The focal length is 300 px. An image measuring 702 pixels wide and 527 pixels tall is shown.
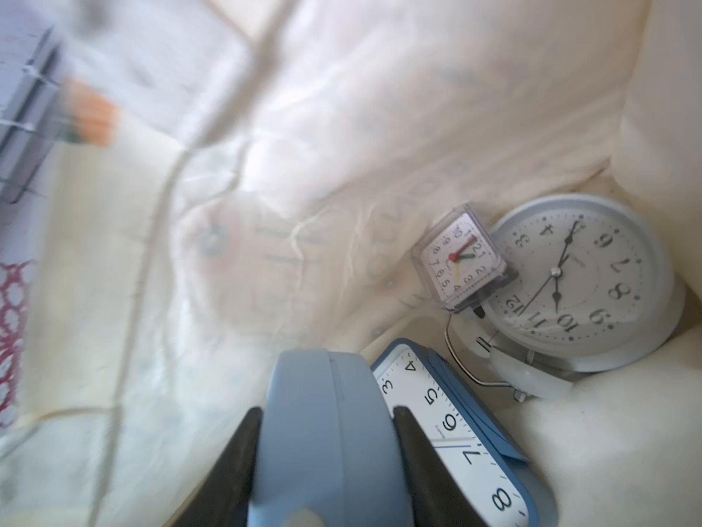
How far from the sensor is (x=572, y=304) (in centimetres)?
21.0

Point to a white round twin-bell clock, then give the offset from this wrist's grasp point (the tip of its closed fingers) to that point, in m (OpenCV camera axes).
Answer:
[581,277], offset (0.160, -0.041, 0.114)

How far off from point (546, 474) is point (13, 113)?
65.5 cm

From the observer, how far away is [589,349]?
0.656ft

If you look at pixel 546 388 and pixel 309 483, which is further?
pixel 546 388

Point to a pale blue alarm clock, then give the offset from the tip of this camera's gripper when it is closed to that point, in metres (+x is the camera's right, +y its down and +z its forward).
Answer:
[311, 387], offset (-0.005, -0.014, -0.007)

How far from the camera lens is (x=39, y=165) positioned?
35.4 cm

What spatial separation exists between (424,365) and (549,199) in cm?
14.9

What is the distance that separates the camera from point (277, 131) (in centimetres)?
10.9

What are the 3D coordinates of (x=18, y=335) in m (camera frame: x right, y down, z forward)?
(-0.455, 0.092, 0.368)

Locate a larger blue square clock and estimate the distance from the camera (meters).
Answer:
(491, 479), 0.202 meters

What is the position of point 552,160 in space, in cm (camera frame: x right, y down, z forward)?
(13.9, -6.7, 21.6)

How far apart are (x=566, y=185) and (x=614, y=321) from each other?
0.092m

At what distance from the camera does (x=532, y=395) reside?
0.218 meters

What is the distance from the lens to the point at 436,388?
245 mm

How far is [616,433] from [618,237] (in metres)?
0.119

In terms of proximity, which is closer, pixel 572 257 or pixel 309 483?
pixel 309 483

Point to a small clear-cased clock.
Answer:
[458, 262]

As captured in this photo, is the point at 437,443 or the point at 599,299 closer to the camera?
the point at 599,299

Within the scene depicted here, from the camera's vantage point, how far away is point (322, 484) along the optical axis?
0.068 m

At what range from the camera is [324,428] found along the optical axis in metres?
0.078
